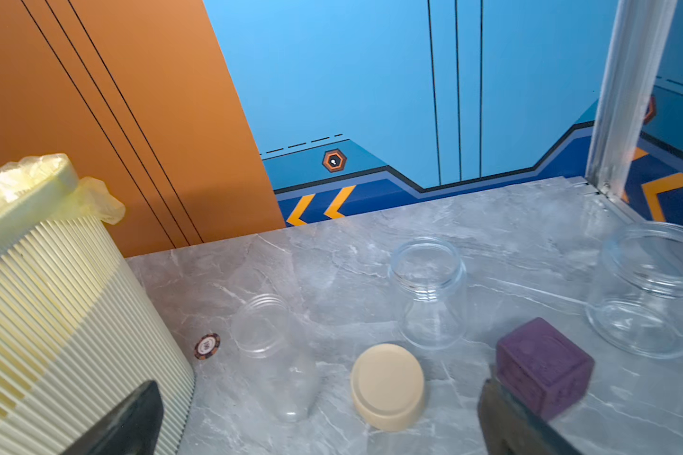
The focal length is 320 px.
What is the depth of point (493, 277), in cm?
44.2
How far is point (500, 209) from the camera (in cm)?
54.4
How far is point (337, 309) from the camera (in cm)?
47.3
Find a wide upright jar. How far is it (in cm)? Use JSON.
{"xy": [658, 292], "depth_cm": 28.0}
